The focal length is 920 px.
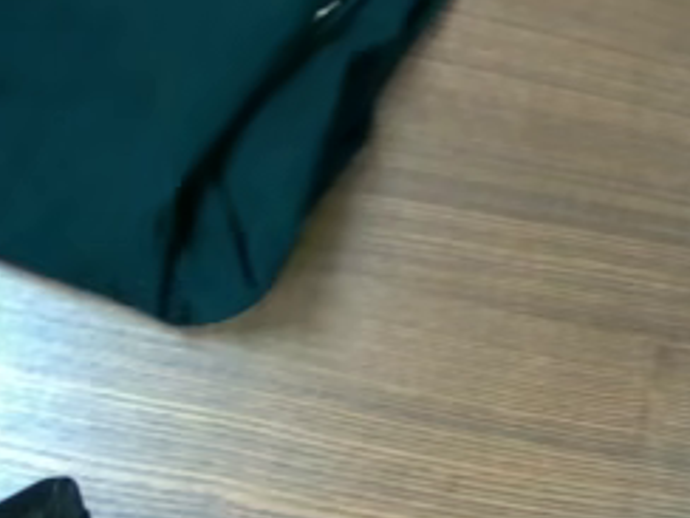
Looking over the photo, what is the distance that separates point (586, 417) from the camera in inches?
14.77

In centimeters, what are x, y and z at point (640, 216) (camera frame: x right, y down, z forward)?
(13.3, -1.9, 39.9)

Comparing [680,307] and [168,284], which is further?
[680,307]

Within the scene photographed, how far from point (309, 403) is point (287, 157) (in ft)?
0.315

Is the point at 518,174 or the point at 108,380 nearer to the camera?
the point at 108,380

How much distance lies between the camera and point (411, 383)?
1.230ft

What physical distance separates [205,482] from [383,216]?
0.404 ft

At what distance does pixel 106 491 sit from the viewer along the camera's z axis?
1.177 ft

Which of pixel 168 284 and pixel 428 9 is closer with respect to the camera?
pixel 168 284

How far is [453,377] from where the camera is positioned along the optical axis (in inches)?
14.82

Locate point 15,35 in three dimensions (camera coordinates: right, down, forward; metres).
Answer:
(-0.118, -0.083, 0.365)

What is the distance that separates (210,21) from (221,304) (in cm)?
10.7

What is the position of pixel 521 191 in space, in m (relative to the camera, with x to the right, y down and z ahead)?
(0.078, -0.030, 0.399)

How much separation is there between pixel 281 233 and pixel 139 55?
0.086 metres

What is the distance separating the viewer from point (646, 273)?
1.289 ft

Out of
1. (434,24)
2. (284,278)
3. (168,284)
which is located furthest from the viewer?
(434,24)

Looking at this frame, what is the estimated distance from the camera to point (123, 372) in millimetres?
369

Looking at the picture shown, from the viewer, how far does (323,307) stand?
14.97 inches

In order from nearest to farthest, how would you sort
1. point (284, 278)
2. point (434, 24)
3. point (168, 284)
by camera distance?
point (168, 284) → point (284, 278) → point (434, 24)

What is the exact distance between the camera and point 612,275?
392 millimetres

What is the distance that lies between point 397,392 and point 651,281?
12.2 cm

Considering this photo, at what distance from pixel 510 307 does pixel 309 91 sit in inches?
4.76

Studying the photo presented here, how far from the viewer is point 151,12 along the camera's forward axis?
0.364 m
